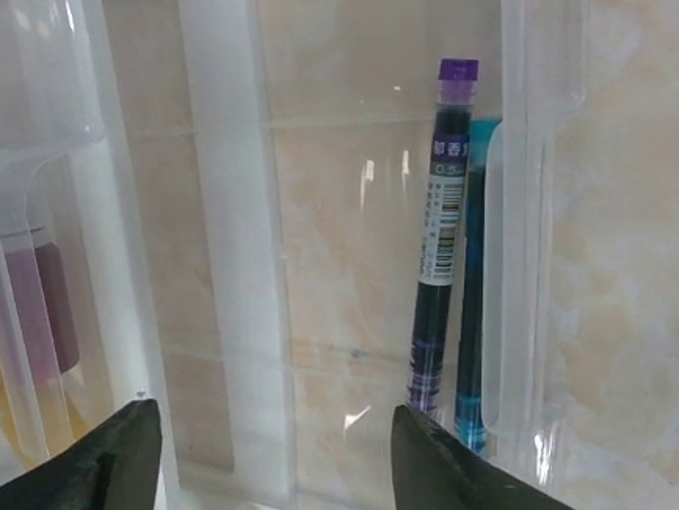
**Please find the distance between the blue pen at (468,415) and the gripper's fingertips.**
7.5 cm.

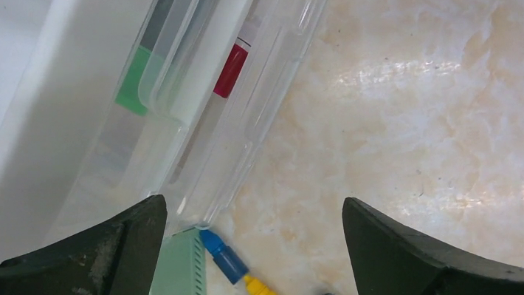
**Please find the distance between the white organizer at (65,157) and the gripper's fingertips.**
7.9 cm.

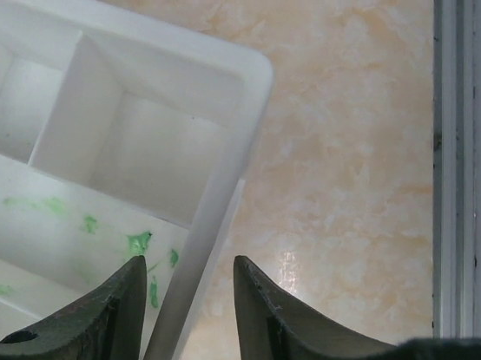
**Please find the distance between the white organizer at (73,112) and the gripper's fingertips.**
7.6 cm.

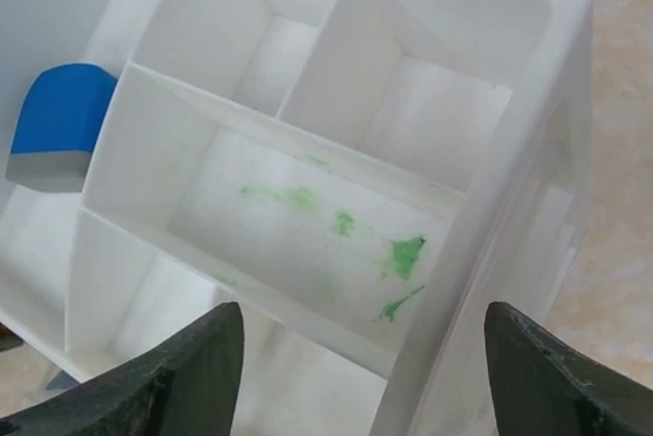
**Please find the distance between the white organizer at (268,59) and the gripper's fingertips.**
13.6 cm.

